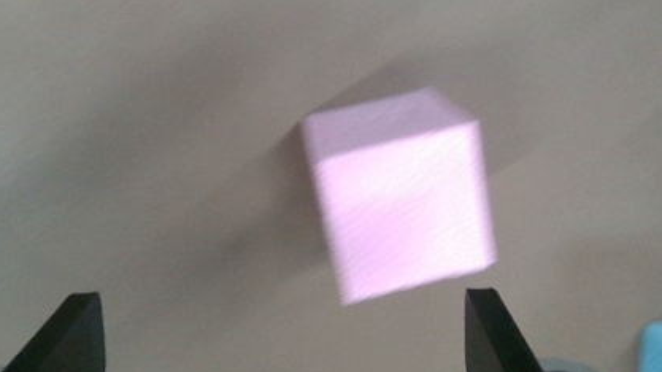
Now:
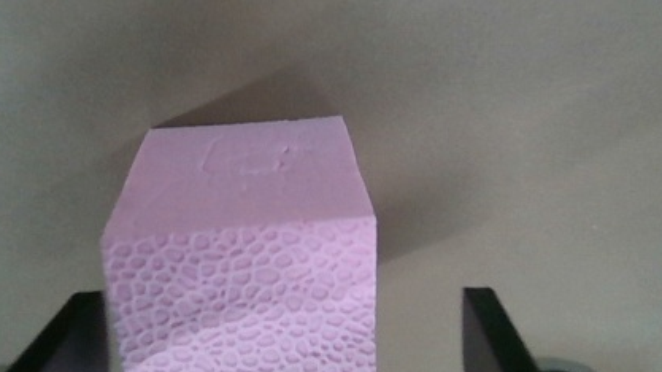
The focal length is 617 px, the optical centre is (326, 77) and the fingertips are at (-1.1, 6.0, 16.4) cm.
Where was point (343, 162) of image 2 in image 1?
[441, 105]
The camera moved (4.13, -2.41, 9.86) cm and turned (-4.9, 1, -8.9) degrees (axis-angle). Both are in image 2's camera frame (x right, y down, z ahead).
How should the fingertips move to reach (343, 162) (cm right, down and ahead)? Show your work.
In image 1: (441, 105)
Lens distortion: small
Corrected for the turn = (441, 105) rotated by (4.9, -1, 8.9) degrees = (428, 69)
Shift in y = 69 − 162 = -93 px
Pixels from centre = 69 − 77 = -8 px
Depth = (focal length × move down − pixels from centre × move ahead) / shift = (617 × (-2.41) − (-8) × 9.86) / (-93) = (-1486.97 − (-78.88)) / (-93) = -1408.09 / (-93) = 15.1 cm
Right of the camera = (x − centre x) × depth / focal length = (343 − 326) × 15.1 / 617 = 0.4 cm
Down from the camera = (y − centre y) × depth / focal length = (162 − 77) × 15.1 / 617 = 2.1 cm
From the fingertips = (right, down, depth) − fingertips = (0.4, 2.1, 15.1) − (-1.1, 6.0, 16.4) = (1.5, -3.9, -1.3) cm
Between the fingers? no
